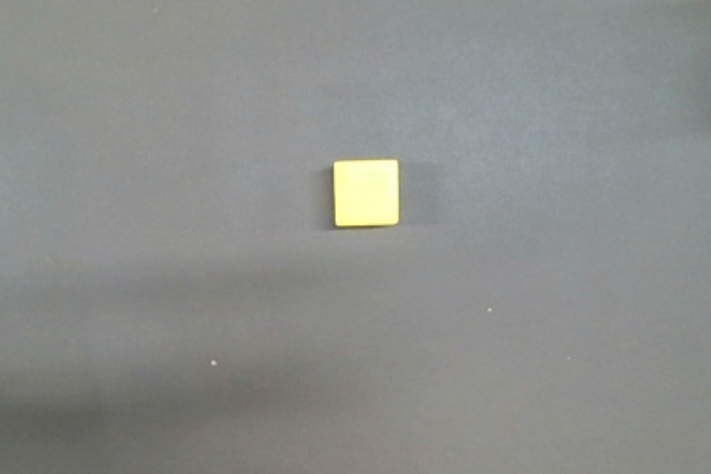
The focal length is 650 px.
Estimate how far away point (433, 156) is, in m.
0.537
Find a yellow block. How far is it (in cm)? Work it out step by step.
Pixel: (366, 184)
Edges: (366, 161), (366, 226)
Apparent size = 226 - 161 = 65 px
True size ≈ 4.9 cm
Distance from the camera = focal length * true size / apparent size = 650 * 4.9 / 65 = 49.0 cm
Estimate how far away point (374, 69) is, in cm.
52.8
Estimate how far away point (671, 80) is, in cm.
51.6
